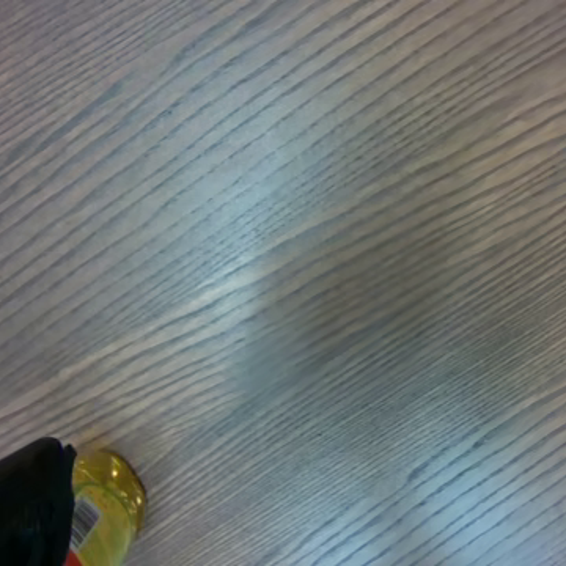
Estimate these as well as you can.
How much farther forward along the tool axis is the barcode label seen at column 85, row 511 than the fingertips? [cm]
Something like 11.2 cm.
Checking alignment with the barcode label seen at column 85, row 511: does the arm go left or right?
That's left.
